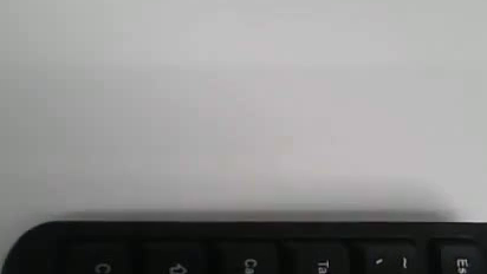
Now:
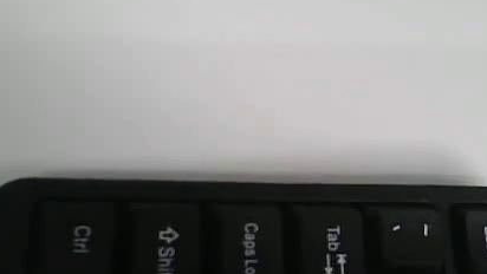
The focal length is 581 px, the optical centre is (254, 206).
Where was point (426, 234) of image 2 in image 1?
[405, 266]
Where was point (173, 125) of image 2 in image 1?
[180, 169]
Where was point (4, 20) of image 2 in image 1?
[29, 78]
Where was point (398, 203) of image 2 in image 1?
[381, 239]
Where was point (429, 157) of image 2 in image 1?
[411, 194]
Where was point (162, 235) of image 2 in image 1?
[172, 271]
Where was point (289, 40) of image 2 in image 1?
[283, 90]
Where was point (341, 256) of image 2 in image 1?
out of view
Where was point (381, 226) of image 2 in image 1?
[365, 260]
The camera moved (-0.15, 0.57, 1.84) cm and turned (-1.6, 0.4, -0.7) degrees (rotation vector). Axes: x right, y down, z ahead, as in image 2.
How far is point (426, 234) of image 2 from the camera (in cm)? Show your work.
Same point in image 1: (405, 266)
Lens distortion: small
Corrected for the turn = (405, 266) rotated by (1.6, -0.4, 0.7) degrees = (400, 251)
Parallax in x = 400 − 426 = -26 px
Pixels from centre = 400 − 254 = 146 px
Depth = (focal length × move right − pixels from centre × move ahead) / parallax = (581 × (-0.15) − 146 × 1.84) / (-26) = (-87.15 − 268.64) / (-26) = -355.79 / (-26) = 13.7 cm
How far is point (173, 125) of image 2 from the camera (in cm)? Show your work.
Same point in image 1: (180, 169)
Lens distortion: small
Corrected for the turn = (180, 169) rotated by (1.6, -0.4, 0.7) degrees = (176, 152)
Parallax in y = 152 − 125 = 27 px
Pixels from centre = 152 − 206 = -54 px
Depth = (focal length × move down − pixels from centre × move ahead) / parallax = (581 × 0.57 − (-54) × 1.84) / 27 = (331.17 − (-99.36)) / 27 = 430.53 / 27 = 15.9 cm
